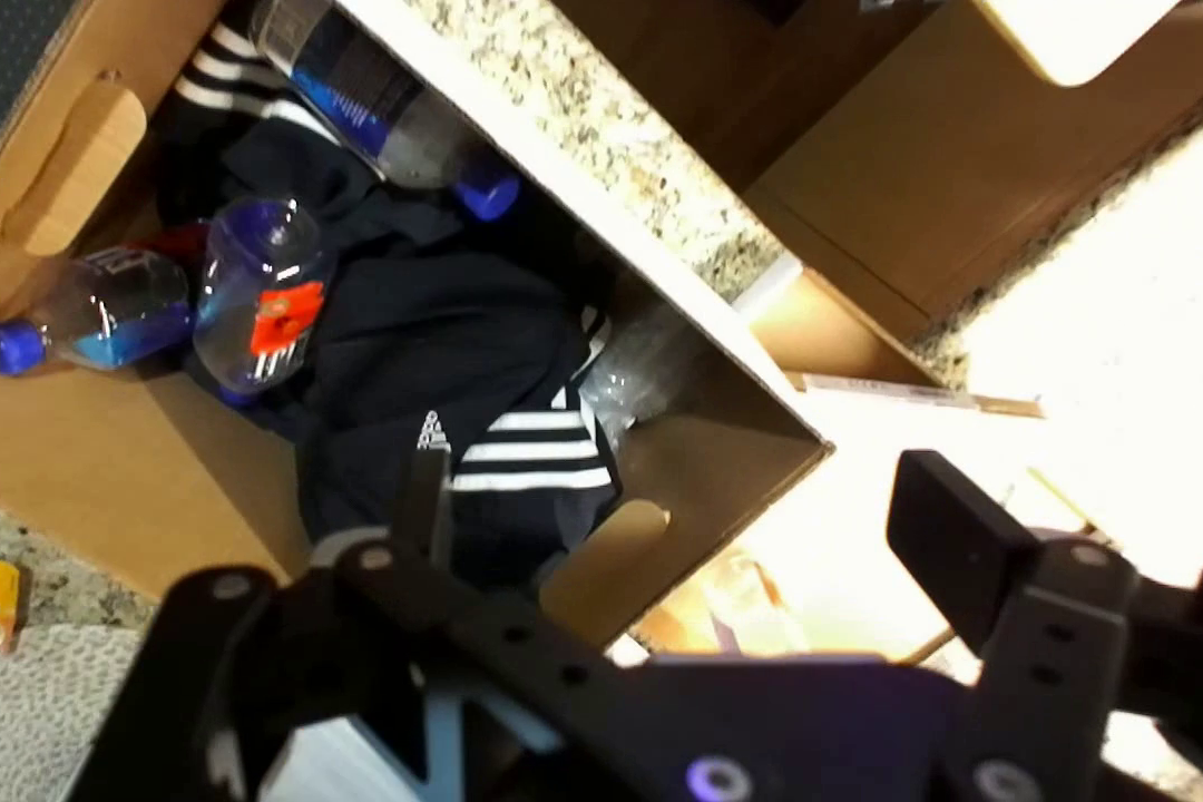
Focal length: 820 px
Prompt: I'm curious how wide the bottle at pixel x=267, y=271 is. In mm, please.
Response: Roughly 75 mm.

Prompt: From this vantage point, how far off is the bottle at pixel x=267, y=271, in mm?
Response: The camera is 461 mm from the bottle at pixel x=267, y=271.

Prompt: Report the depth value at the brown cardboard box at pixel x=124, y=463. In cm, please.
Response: Maybe 51.4 cm.

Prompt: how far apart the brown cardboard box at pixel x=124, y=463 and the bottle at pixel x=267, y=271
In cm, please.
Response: 16.4 cm or so.

